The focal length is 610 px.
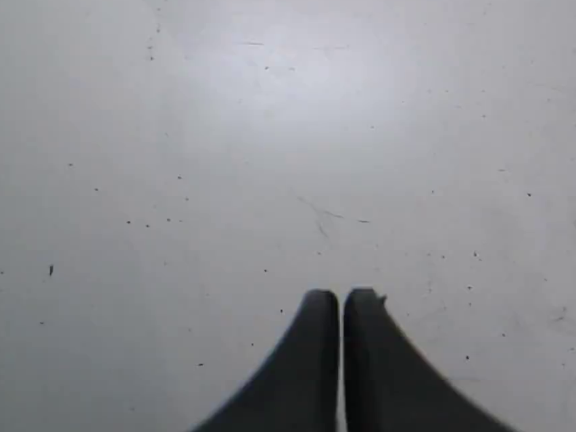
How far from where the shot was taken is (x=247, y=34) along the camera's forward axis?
0.283m

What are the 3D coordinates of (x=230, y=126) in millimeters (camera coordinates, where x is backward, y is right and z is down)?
(-274, -26, -40)

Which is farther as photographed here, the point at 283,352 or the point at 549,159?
the point at 549,159

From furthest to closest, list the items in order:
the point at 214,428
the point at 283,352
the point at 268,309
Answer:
1. the point at 268,309
2. the point at 283,352
3. the point at 214,428

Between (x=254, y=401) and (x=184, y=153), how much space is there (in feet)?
0.675

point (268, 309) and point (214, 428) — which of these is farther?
point (268, 309)

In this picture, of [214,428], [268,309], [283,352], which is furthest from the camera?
[268,309]

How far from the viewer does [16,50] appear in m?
0.286

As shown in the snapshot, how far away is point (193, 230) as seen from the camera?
0.266m

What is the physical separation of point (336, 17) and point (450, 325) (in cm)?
15.0

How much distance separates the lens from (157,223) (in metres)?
0.267

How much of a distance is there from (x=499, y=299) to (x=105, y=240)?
169mm

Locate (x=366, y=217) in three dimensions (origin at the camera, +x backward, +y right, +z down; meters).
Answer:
(-0.264, 0.034, 0.001)

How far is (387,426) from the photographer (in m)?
0.070

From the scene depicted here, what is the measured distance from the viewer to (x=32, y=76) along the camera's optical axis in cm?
28.3

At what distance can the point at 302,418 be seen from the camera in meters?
0.073

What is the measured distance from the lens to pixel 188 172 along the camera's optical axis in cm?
27.1

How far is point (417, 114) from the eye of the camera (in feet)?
0.891

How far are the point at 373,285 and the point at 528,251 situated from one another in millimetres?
69

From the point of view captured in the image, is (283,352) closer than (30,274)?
Yes

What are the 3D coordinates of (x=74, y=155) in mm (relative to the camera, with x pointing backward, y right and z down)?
(-275, -93, -27)

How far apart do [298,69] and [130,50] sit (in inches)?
3.05

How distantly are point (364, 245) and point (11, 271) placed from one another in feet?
0.485
